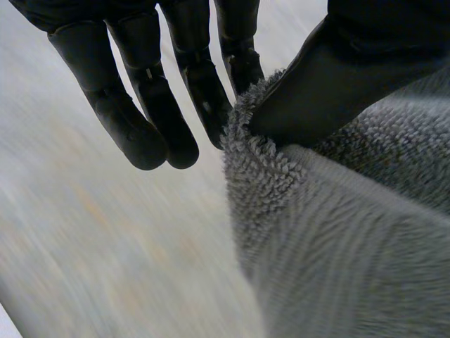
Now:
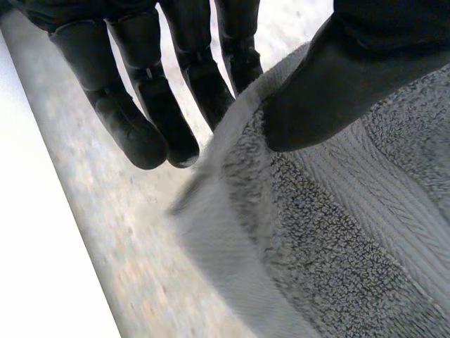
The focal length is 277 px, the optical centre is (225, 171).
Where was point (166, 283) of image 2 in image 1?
[57, 251]
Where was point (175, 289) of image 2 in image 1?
[66, 256]
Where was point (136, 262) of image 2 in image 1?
[19, 234]
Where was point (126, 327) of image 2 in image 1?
[13, 300]
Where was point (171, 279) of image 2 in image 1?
[61, 246]
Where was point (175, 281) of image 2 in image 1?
[66, 248]
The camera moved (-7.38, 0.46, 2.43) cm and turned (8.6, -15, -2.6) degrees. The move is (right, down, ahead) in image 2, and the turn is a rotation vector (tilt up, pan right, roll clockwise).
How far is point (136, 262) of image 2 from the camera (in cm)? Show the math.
In image 1: (19, 234)
Lens distortion: small
Without the rotation = (19, 234) rotated by (-8.6, 15, 2.6) degrees = (106, 260)
Shift in x = 106 - 136 = -30 px
Pixels from centre = 106 - 225 = -119 px
Depth = (focal length * move right - pixels from centre * move ahead) / shift = (277 * (-7.38) - (-119) * 2.43) / (-30) = (-2044.26 - (-289.17)) / (-30) = -1755.09 / (-30) = 58.5 cm
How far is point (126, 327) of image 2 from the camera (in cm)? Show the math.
In image 1: (13, 300)
Lens distortion: small
Without the rotation = (13, 300) rotated by (-8.6, 15, 2.6) degrees = (94, 322)
Shift in x = 94 - 126 = -32 px
Pixels from centre = 94 - 225 = -131 px
Depth = (focal length * move right - pixels from centre * move ahead) / shift = (277 * (-7.38) - (-131) * 2.43) / (-32) = (-2044.26 - (-318.33)) / (-32) = -1725.93 / (-32) = 53.9 cm
